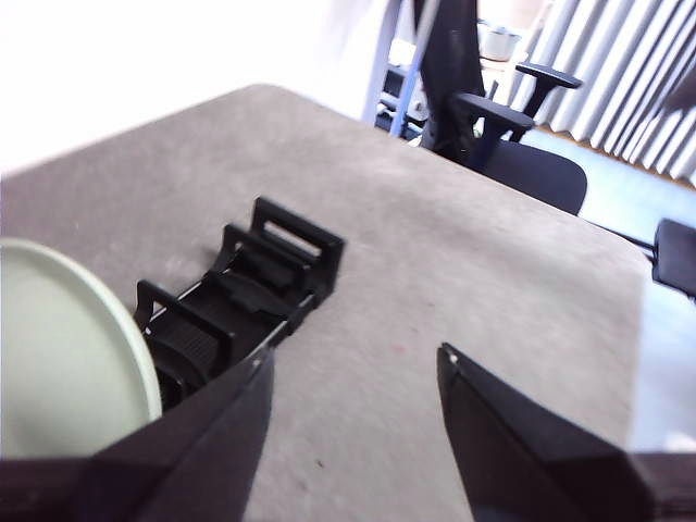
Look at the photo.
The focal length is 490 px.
The rack at pixel (245, 295) or the green plate at pixel (65, 348), which one's closer?
Answer:
The green plate
What depth does the camera see the surface at (122, 122) at? Give it in millimetres. No need to be exact.
Answer:
733 mm
Could you figure out which of the surface at (249, 479) and the surface at (622, 76) is farther away?
Answer:
The surface at (622, 76)
What's the straight distance from the green plate at pixel (65, 348) over to the rack at pixel (245, 295)? Give it in millimetres. No need to be exact.
Answer:
221 mm
Which one's further back, the surface at (250, 112) or the surface at (638, 159)?
Answer:
The surface at (638, 159)
Out of the surface at (253, 299) and the surface at (260, 411), which one is the farther away?
Answer:
The surface at (253, 299)
Compute the norm of the vector from the surface at (260, 411) to the surface at (622, 76). Give it in millimetres. No need to be exact.
Answer:
3313 mm
